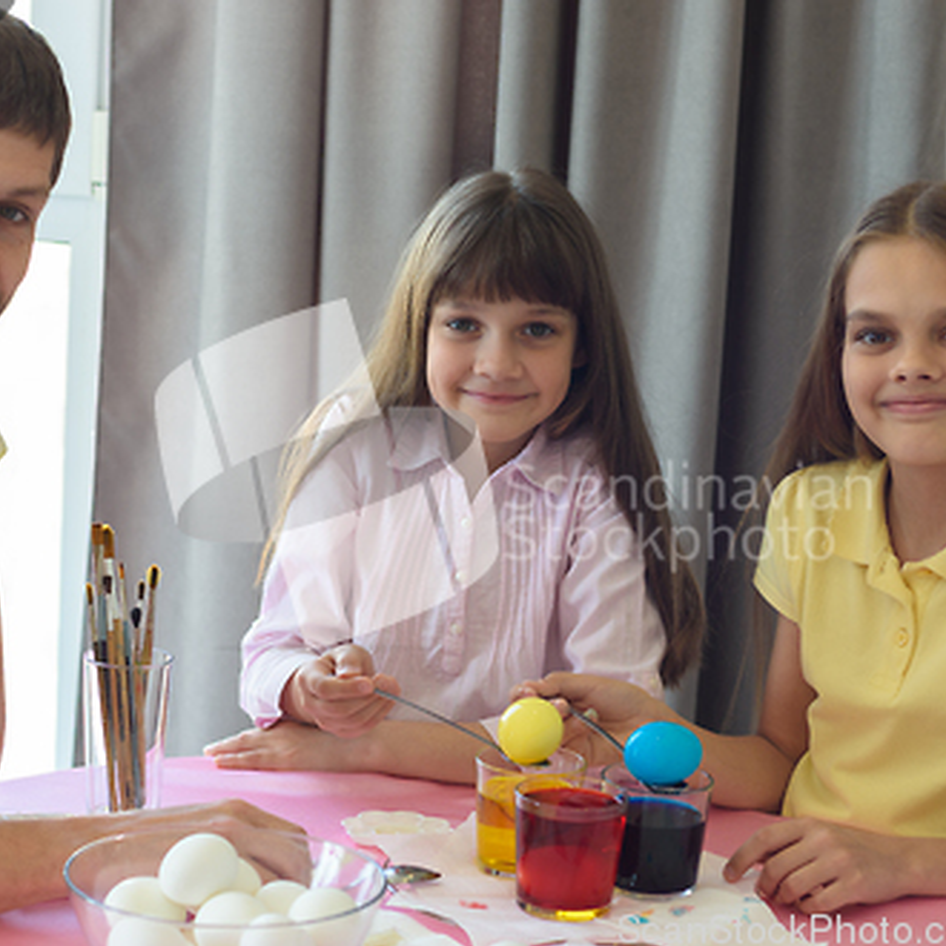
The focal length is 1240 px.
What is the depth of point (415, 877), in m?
0.928
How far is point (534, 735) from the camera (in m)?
1.048
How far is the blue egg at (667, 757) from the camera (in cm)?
98.4
